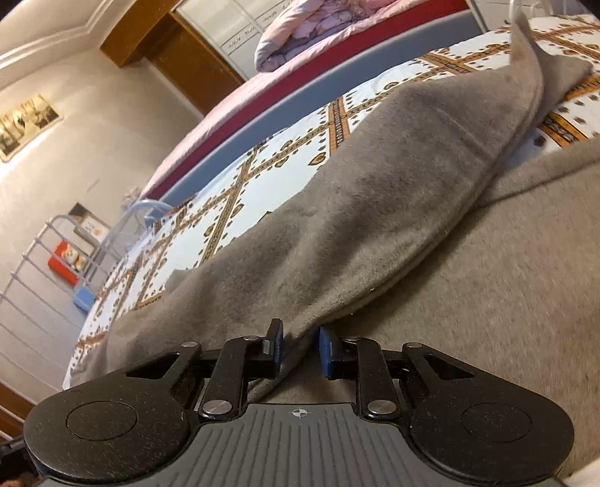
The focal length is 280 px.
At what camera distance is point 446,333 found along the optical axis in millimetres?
112

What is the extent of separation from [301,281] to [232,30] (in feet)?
12.496

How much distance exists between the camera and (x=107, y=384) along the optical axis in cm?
5.5

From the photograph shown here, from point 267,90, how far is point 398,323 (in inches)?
38.87

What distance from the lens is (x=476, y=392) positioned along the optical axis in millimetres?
54

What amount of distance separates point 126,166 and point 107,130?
1.839ft

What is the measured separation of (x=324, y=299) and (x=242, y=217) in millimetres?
246

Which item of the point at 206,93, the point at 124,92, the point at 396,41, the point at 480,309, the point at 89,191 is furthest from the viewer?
the point at 206,93

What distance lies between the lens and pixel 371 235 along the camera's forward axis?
5.61 inches

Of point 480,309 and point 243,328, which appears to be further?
point 243,328

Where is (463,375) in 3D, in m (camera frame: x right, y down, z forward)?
(0.048, 0.035, 0.067)

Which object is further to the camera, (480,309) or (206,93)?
(206,93)

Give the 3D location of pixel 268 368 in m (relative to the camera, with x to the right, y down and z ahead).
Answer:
(-0.011, 0.037, 0.088)

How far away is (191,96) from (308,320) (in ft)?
14.370

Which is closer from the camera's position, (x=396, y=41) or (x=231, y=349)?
(x=231, y=349)

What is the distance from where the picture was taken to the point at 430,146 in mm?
145

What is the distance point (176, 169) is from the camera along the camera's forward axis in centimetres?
113.5

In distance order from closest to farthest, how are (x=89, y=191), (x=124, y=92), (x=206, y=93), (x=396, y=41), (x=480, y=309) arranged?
(x=480, y=309), (x=396, y=41), (x=89, y=191), (x=124, y=92), (x=206, y=93)

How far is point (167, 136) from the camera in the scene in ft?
10.236

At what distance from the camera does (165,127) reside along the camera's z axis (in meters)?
3.122

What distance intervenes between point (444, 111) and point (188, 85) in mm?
4318

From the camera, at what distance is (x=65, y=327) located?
1.573m

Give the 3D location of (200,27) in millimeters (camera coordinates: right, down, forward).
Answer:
(-1296, -2966, 2495)
